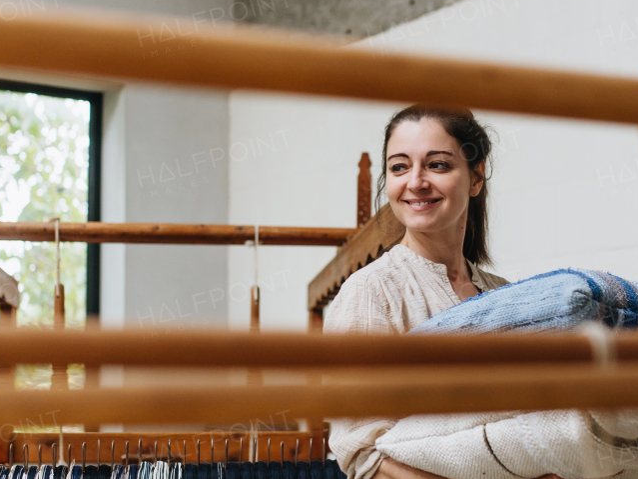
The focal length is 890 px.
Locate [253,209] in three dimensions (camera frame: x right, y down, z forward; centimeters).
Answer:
(-33, -15, 455)

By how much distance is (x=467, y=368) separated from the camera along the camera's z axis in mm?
531

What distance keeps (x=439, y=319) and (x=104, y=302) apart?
358 cm

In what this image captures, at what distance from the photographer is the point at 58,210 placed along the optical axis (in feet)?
14.6

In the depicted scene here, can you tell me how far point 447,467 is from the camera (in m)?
0.98

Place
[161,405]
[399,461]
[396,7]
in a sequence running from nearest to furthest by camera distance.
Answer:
[161,405] → [399,461] → [396,7]

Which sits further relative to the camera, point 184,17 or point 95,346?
point 184,17

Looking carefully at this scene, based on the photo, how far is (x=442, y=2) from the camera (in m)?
3.67

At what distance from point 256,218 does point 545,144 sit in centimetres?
183

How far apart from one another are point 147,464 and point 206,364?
53.5 inches

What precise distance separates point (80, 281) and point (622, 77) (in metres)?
4.21

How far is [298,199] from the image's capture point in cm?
429

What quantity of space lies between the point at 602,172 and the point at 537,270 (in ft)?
1.31

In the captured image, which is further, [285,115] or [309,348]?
[285,115]

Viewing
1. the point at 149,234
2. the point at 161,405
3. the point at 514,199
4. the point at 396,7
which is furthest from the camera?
the point at 396,7

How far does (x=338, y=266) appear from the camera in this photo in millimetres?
2107

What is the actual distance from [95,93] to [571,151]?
103 inches

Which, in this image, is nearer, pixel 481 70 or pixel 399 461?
pixel 481 70

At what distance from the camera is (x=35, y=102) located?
4.46 metres

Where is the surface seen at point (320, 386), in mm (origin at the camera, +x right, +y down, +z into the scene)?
(1, 76, 456)

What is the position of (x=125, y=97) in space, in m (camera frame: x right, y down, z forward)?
(-0.95, -0.69, 4.41)

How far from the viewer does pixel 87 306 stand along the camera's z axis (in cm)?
447

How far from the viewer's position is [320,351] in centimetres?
47
